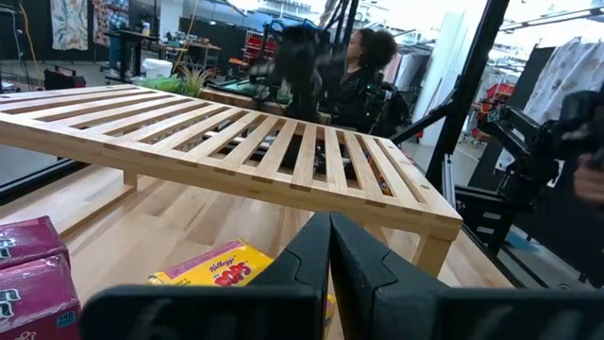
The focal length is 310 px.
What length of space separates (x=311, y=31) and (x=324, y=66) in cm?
6.9

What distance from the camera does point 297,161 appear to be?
0.903ft

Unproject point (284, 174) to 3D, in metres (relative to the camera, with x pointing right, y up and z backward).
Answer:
(-0.015, -0.002, -0.239)

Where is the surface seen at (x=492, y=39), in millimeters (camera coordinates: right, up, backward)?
(425, 300, -683)

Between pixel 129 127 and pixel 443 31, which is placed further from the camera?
pixel 443 31

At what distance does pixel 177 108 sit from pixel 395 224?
0.943 feet

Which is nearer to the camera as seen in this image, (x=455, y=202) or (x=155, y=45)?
(x=455, y=202)

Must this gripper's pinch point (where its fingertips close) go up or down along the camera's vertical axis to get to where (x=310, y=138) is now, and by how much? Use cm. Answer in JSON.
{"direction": "up", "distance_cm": 5.9}

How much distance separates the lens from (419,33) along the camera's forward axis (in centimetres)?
406.4

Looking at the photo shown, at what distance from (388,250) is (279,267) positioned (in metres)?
0.027

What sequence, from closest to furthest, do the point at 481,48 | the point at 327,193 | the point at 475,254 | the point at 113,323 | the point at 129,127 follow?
1. the point at 113,323
2. the point at 327,193
3. the point at 129,127
4. the point at 475,254
5. the point at 481,48

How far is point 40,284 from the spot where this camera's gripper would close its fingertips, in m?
0.167

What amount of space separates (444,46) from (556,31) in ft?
4.118

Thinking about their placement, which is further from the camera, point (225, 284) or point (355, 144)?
point (355, 144)

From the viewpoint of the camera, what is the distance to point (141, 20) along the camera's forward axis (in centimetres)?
428.2

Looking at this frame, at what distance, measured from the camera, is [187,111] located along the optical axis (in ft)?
1.192

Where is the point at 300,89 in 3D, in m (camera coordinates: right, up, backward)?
(-0.006, 0.149, -0.550)

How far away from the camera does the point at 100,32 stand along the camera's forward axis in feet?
13.756

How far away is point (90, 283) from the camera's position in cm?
31.1

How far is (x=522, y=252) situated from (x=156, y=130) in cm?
272.0

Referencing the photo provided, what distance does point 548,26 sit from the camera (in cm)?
373.2

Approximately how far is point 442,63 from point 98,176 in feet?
14.243

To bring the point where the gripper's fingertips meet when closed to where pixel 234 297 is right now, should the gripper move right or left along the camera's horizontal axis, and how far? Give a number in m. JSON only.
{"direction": "left", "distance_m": 0.018}

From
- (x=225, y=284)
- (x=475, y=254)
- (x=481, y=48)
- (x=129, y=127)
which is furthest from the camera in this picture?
(x=481, y=48)

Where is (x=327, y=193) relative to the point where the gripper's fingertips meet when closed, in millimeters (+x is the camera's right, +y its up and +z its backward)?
(7, 3, -116)

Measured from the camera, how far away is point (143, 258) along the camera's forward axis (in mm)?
363

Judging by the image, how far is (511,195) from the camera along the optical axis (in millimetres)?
870
